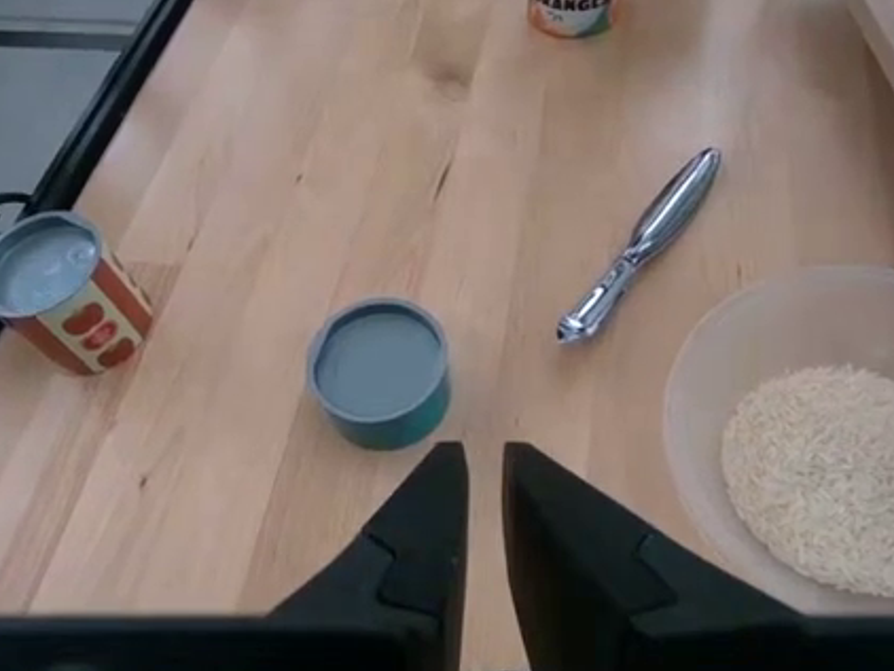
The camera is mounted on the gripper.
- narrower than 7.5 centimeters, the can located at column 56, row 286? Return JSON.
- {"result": true}
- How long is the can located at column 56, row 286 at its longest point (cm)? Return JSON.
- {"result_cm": 9}
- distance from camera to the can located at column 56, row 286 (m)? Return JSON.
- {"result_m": 0.33}
